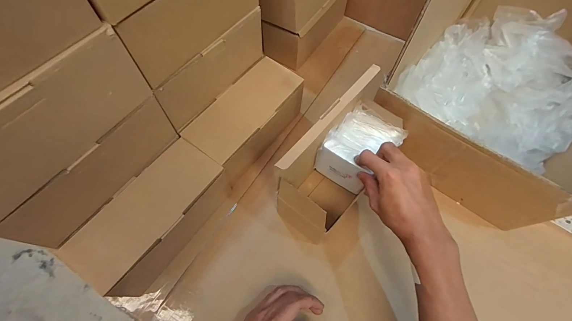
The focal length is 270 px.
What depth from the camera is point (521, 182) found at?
366 millimetres

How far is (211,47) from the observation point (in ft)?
1.248

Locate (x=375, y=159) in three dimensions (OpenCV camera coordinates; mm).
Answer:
(112, -2, 340)

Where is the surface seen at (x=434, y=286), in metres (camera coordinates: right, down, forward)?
(0.163, 0.138, 0.298)

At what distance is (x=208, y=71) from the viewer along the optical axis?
0.406 m

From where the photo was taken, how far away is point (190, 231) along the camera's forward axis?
0.452m

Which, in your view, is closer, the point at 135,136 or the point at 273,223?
the point at 135,136

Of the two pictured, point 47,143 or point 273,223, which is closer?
point 47,143

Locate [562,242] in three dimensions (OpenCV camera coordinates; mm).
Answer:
(474, 140, 468)

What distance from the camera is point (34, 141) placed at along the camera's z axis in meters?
0.263

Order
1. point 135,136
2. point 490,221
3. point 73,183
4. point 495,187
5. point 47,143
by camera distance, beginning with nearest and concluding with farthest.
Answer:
point 47,143 → point 73,183 → point 135,136 → point 495,187 → point 490,221

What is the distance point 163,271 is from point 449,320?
1.286 feet

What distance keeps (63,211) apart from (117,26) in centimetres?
22.4

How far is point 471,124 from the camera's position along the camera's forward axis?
503 mm

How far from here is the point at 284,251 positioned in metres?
0.443

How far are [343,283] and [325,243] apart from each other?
0.219 feet

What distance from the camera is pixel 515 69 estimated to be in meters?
0.487

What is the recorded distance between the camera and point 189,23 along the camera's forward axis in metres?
0.329

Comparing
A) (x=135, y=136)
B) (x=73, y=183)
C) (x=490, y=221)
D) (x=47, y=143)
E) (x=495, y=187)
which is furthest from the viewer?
(x=490, y=221)

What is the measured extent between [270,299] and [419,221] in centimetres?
22.8

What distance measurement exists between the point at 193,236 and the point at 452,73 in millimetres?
509

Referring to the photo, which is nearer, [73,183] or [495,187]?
[73,183]

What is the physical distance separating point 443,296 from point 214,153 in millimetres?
340
